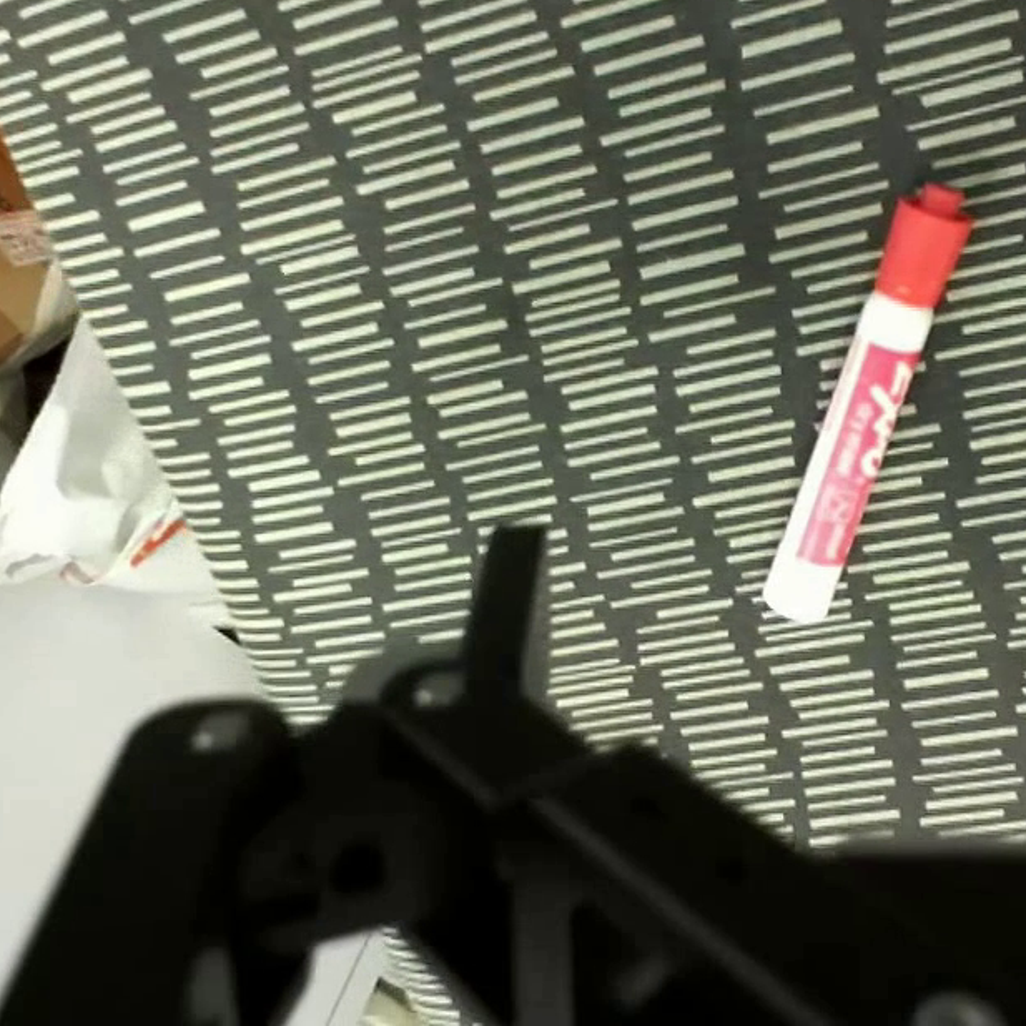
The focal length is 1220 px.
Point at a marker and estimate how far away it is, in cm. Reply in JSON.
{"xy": [927, 233], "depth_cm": 29.1}
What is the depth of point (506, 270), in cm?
32.2
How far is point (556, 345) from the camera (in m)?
0.329
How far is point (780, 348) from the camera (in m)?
0.320
